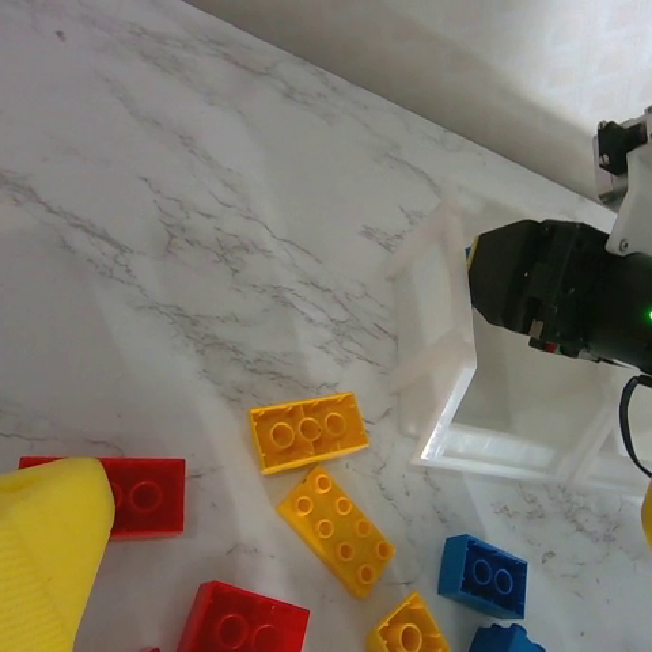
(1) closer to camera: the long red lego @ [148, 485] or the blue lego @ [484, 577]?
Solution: long red lego
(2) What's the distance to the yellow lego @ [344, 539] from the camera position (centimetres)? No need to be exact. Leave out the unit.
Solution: 27
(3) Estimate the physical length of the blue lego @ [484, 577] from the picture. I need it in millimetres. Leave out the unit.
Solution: 52
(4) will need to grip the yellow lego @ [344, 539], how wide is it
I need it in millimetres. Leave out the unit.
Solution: 32
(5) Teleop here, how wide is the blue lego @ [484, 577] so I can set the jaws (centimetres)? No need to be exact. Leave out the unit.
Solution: 3
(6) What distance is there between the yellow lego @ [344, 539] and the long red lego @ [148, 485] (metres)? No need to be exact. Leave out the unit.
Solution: 0.10
